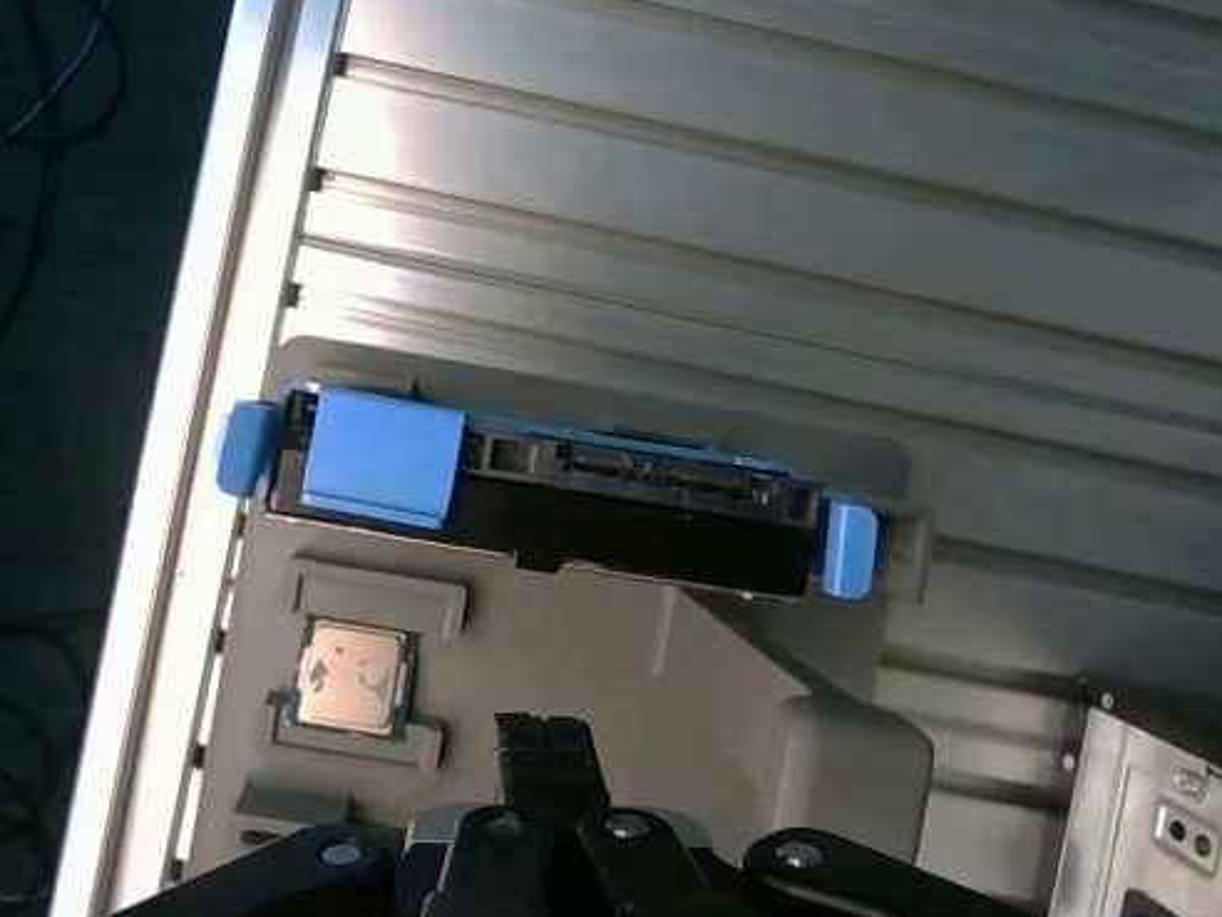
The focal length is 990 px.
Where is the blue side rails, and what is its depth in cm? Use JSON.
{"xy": [848, 545], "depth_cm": 17.0}
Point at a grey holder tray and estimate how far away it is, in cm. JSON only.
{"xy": [773, 704], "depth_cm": 21.2}
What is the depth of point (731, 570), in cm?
17.9
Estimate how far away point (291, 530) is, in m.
0.32
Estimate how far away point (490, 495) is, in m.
0.18
